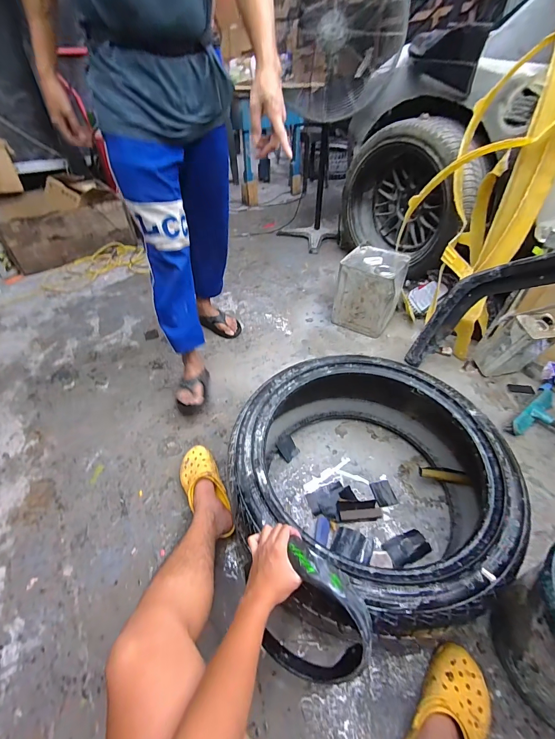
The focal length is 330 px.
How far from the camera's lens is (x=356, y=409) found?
3.796ft

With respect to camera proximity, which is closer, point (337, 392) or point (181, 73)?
point (181, 73)

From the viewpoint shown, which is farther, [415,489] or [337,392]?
[337,392]

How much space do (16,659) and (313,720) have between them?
62.3 centimetres

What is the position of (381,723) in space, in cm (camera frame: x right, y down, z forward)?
(19.4, 66.3, 61.3)

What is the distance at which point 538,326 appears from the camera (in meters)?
1.134

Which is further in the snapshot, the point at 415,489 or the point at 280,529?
the point at 415,489

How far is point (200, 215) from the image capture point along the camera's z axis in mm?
1277

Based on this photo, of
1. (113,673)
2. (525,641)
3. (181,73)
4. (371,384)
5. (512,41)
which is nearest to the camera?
(113,673)

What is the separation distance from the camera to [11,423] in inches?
44.39

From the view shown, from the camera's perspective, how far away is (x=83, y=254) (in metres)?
2.032

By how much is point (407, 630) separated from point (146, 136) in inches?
47.87

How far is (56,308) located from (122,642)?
1684 millimetres

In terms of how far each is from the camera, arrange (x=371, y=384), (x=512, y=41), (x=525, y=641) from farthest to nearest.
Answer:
(x=512, y=41) > (x=371, y=384) > (x=525, y=641)

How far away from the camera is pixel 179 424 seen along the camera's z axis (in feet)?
3.690

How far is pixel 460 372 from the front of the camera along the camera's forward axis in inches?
51.53

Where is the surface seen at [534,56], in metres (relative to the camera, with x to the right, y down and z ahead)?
(0.891, -1.089, 1.138)

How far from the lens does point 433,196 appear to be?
5.036 feet

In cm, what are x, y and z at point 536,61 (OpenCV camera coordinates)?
(89.9, -107.0, 113.7)

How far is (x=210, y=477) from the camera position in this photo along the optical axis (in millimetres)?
876

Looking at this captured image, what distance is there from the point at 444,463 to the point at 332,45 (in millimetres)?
1879

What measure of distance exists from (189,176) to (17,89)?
1.742m

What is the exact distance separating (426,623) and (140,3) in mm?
1314
